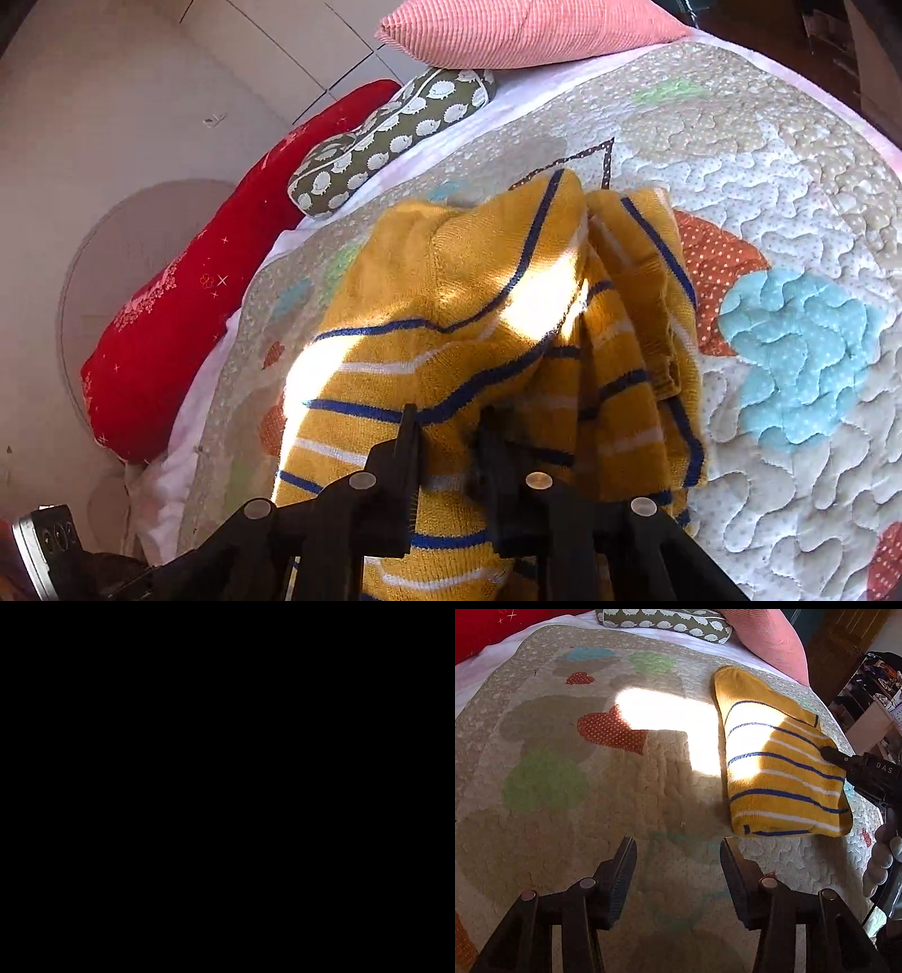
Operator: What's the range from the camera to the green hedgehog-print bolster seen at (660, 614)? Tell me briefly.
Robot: Estimated at 16.4 inches.
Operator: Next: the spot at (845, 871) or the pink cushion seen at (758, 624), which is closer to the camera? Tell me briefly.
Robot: The spot at (845, 871) is closer to the camera.
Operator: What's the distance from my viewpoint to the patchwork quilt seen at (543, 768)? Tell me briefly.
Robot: I'd say 7.2 inches.
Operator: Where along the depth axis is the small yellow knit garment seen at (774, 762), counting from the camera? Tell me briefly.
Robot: Roughly 7.9 inches.
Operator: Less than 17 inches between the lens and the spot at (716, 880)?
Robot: Yes.
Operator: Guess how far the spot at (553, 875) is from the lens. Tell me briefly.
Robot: It's about 5.4 inches away.
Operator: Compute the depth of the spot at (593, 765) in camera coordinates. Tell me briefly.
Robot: 8.0 inches or so.
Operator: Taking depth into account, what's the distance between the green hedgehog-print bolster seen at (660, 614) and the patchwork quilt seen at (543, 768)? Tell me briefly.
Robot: roughly 20.3 inches
